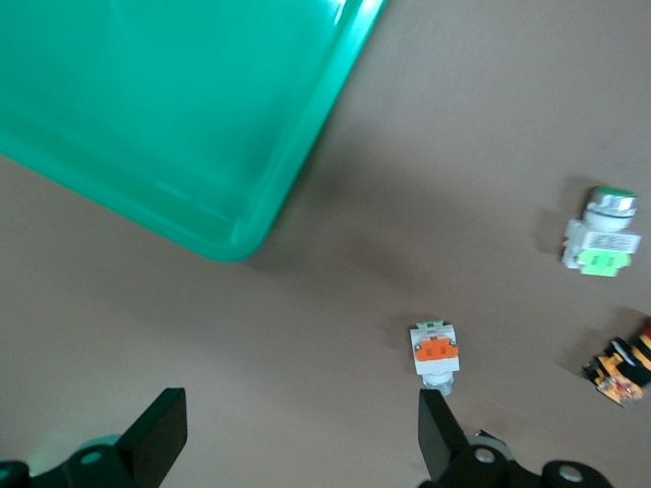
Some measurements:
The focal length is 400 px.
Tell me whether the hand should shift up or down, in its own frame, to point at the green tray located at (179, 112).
up
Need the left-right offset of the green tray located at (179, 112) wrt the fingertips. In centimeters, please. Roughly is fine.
10 cm to the left
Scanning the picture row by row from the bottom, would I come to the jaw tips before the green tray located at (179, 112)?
yes
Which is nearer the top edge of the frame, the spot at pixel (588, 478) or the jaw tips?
the jaw tips
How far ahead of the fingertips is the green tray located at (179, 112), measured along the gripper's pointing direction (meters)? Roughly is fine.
0.15 m
